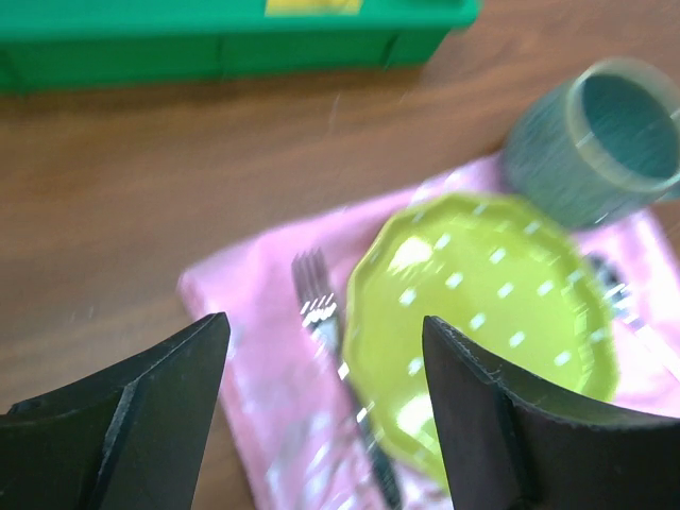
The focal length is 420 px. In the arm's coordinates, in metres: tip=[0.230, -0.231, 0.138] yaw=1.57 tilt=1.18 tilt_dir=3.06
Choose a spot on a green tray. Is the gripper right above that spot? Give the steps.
Green tray: pixel (57, 43)
Going straight down, the gripper lands at: (296, 355)
Offset right in the image ≈ -0.144 m
Offset up in the image ≈ 0.165 m
Image right, in the arm's axes = (cos(yaw), sin(yaw)) = (cos(1.57), sin(1.57)) = (0.001, 1.000)
Image up, in the arm's axes = (-sin(yaw), cos(yaw)) = (-1.000, 0.001)
Move = offset right · image right + offset up · image up = -0.144 · (0.001, 1.000) + 0.165 · (-1.000, 0.001) = (-0.165, -0.144) m
Target = tip + move = (0.230, -0.231) + (-0.165, -0.144) = (0.065, -0.375) m
Length of the move = √((-0.165)² + (-0.144)²) = 0.219 m
Lined up (within 0.02 m)? 0.219 ≥ 0.02, so no
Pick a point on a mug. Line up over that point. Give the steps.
Mug: pixel (591, 154)
Going straight down, the gripper lands at: (296, 355)
Offset right in the image ≈ 0.165 m
Offset up in the image ≈ 0.113 m
Image right, in the arm's axes = (cos(yaw), sin(yaw)) = (cos(1.57), sin(1.57)) = (0.001, 1.000)
Image up, in the arm's axes = (-sin(yaw), cos(yaw)) = (-1.000, 0.001)
Move = offset right · image right + offset up · image up = 0.165 · (0.001, 1.000) + 0.113 · (-1.000, 0.001) = (-0.113, 0.165) m
Target = tip + move = (0.230, -0.231) + (-0.113, 0.165) = (0.117, -0.066) m
Length of the move = √((-0.113)² + 0.165²) = 0.200 m
Lined up before the move (within 0.02 m)? 0.200 ≥ 0.02, so no
